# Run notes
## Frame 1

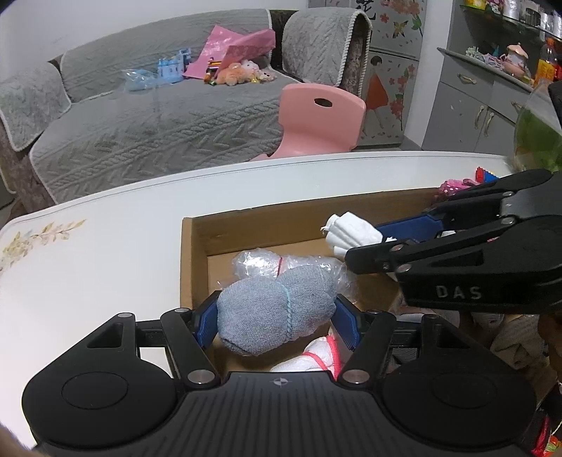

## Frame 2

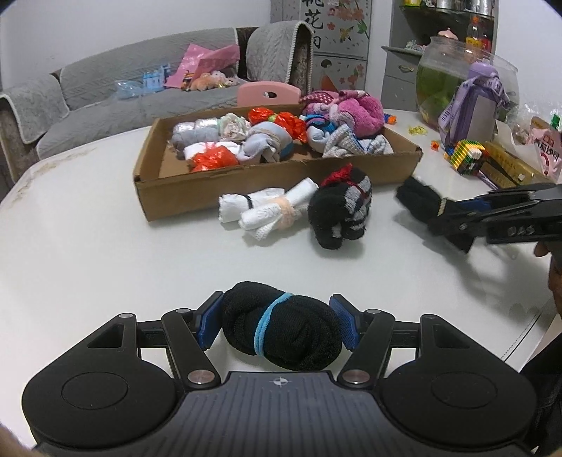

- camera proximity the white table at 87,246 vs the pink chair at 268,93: the white table
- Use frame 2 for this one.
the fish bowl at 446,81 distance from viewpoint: 17.0 inches
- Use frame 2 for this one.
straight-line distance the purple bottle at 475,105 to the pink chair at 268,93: 30.1 inches
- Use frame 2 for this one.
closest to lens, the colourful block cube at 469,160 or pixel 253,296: pixel 253,296
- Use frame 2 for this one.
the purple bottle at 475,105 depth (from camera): 12.8 inches
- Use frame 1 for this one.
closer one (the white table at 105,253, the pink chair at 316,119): the white table
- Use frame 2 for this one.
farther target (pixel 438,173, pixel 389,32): pixel 389,32
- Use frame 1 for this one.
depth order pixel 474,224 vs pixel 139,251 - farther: pixel 139,251
